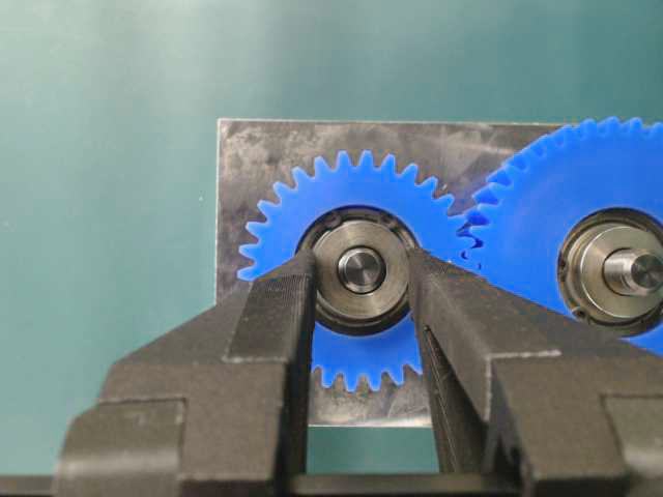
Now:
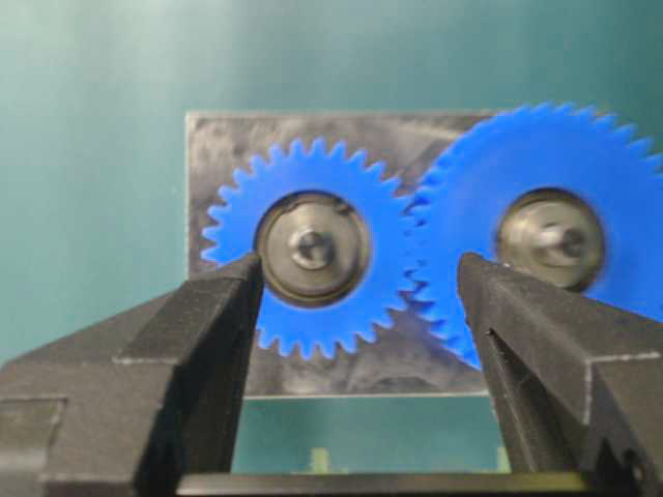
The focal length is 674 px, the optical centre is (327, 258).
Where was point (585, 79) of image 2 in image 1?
[642, 89]
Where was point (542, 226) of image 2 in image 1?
[613, 250]
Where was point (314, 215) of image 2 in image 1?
[361, 234]
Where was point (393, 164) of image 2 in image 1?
[441, 178]
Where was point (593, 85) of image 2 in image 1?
[650, 96]
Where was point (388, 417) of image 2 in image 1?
[425, 448]
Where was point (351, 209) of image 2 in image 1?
[401, 227]
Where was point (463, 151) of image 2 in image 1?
[526, 167]
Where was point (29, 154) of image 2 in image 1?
[46, 158]
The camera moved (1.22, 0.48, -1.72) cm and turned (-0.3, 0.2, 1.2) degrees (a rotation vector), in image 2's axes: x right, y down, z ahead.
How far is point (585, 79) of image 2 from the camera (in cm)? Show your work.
Same point in image 1: (642, 89)
Lens distortion: small
With the camera's turn undone = (642, 89) rotated by (0.3, -0.2, -1.2) degrees = (636, 79)
Shift in x = 636 - 585 = 51 px
Pixels from centre = 636 - 327 = 309 px
Depth = (focal length * move right - pixels from centre * move ahead) / shift = (674 * 1.22 - 309 * (-1.72)) / 51 = (822.28 - (-531.48)) / 51 = 1353.76 / 51 = 26.5 cm
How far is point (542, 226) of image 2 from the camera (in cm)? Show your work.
Same point in image 1: (613, 250)
Lens distortion: small
With the camera's turn undone = (613, 250) rotated by (0.3, -0.2, -1.2) degrees = (610, 241)
Shift in x = 610 - 542 = 68 px
Pixels from centre = 610 - 327 = 283 px
Depth = (focal length * move right - pixels from centre * move ahead) / shift = (674 * 1.22 - 283 * (-1.72)) / 68 = (822.28 - (-486.76)) / 68 = 1309.04 / 68 = 19.3 cm
